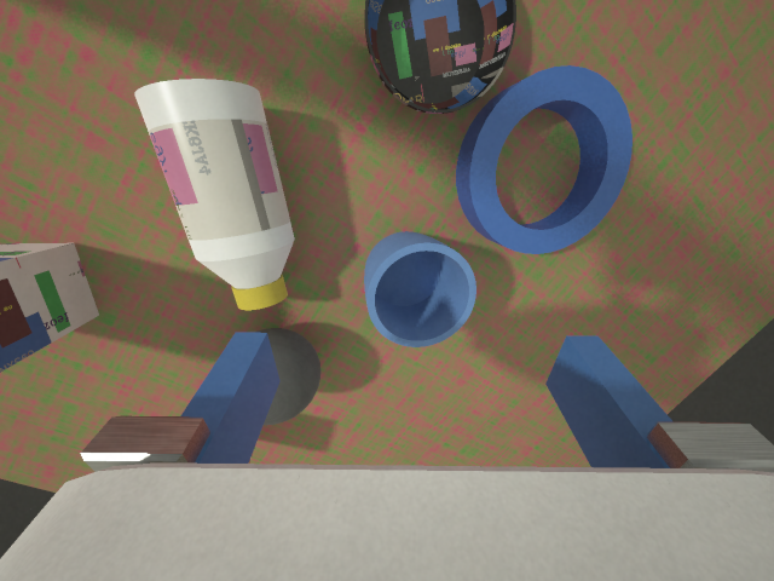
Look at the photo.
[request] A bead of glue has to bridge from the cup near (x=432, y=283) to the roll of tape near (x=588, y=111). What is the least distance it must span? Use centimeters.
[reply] 2.7
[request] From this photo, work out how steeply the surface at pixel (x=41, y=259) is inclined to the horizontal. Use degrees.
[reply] 90
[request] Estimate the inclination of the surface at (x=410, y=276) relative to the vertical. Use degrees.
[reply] 90
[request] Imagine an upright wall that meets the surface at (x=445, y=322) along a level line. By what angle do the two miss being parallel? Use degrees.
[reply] 1
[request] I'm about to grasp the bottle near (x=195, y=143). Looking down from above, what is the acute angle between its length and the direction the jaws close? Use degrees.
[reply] 82
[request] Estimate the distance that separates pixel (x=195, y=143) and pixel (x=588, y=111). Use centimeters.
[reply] 21.9
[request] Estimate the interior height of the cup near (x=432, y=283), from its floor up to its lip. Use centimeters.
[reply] 4.8
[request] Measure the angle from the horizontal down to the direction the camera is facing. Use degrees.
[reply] 68
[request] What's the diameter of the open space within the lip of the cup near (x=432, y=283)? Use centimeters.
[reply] 5.7
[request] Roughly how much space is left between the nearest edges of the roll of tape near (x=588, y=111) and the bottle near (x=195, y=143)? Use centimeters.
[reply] 11.2
